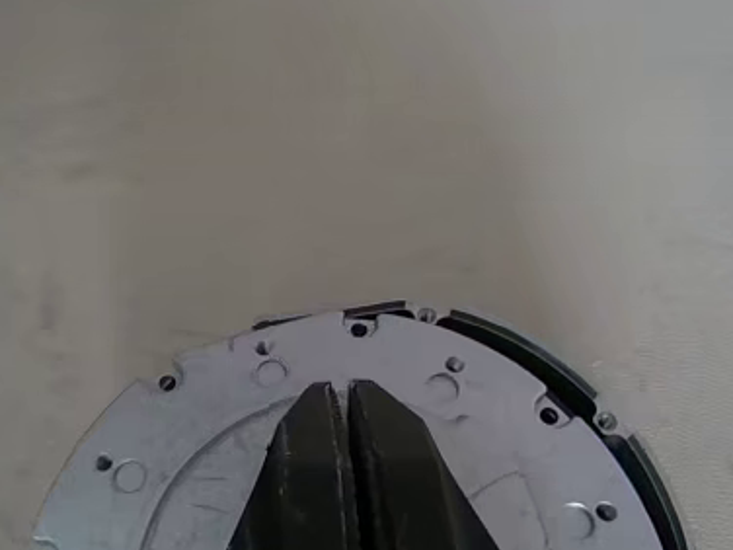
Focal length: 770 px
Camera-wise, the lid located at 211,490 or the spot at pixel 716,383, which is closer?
The lid located at 211,490 is in front.
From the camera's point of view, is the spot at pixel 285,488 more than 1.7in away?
Yep.
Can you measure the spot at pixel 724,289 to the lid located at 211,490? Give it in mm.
Approximately 90mm.
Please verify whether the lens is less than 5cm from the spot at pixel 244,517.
Nope.
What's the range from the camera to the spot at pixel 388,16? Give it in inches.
Its depth is about 6.7in.
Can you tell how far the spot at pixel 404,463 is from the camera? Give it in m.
I'd estimate 0.086m.
